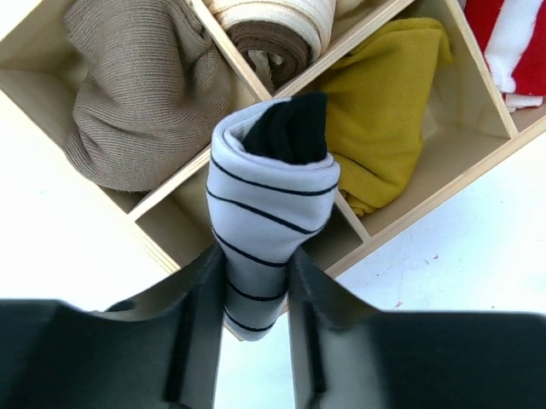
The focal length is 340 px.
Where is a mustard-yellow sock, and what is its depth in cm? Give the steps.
Pixel: (378, 85)
Endpoints: (343, 194), (403, 19)
Apparent span = √((403 − 343)² + (194 − 19)²) = 185 px
True span ≈ 6.7 cm
Depth = focal length × true span ÷ apparent span = 340 × 6.7 ÷ 185 = 12.3 cm
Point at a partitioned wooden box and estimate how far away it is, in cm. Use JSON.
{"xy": [471, 132], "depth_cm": 14.8}
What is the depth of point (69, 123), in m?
0.13
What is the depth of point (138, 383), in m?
0.06
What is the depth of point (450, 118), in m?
0.16
